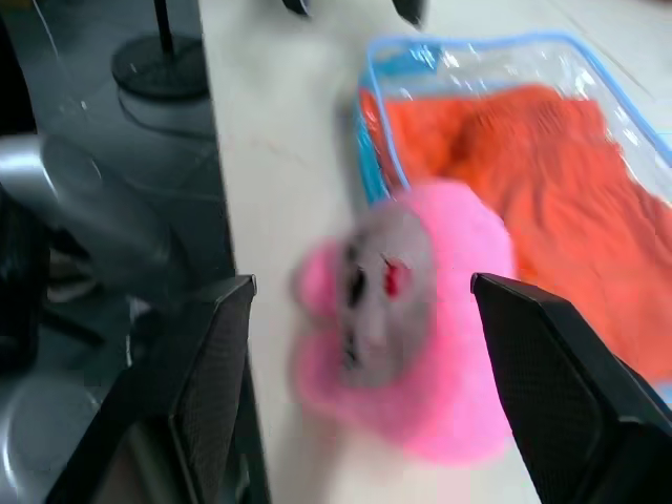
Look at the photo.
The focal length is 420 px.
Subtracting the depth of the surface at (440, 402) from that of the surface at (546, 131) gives sixteen centimetres.
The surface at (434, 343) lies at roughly thirteen centimetres from the camera.
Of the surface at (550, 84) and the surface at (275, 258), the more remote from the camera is the surface at (550, 84).
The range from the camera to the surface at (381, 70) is thirty-one centimetres.
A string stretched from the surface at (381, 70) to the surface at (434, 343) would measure twenty-four centimetres.
